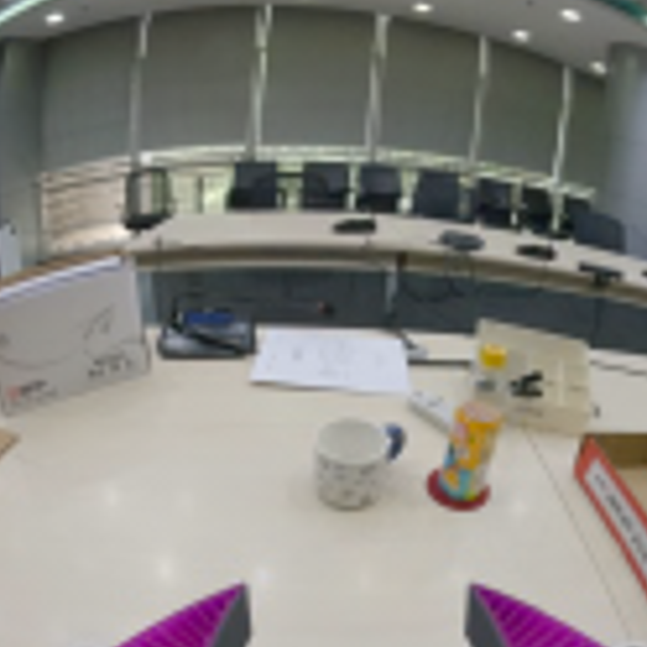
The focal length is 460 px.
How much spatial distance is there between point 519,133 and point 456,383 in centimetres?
575.1

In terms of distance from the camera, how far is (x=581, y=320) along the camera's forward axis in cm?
306.6

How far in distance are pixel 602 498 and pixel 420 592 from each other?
0.31 m

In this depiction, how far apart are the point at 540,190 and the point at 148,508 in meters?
6.23

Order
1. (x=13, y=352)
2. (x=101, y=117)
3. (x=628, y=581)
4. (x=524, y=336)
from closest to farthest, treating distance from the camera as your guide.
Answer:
(x=628, y=581) → (x=13, y=352) → (x=524, y=336) → (x=101, y=117)

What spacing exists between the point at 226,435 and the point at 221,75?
515.1cm

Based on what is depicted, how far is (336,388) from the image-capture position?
2.680ft

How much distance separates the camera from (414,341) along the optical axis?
1029mm

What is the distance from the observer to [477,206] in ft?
17.08

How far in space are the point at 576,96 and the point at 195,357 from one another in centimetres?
658.1

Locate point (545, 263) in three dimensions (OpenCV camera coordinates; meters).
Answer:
(1.056, -0.335, 2.028)

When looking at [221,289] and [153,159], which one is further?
[153,159]

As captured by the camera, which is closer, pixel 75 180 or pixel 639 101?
pixel 639 101

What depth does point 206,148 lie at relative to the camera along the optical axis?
4.96 meters

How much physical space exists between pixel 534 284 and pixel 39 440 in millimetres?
2064

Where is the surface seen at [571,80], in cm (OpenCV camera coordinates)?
(327.3, -367.0, 502.2)

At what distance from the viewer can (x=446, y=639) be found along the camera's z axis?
1.186 feet

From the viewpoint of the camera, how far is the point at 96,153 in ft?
15.40

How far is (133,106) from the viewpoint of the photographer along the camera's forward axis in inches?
179.95

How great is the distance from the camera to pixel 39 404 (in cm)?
73.4

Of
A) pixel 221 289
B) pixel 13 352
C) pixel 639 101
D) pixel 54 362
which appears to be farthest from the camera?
pixel 639 101

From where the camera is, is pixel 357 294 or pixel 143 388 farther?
pixel 357 294

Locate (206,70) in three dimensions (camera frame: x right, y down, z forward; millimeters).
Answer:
(-1386, -3026, 4568)
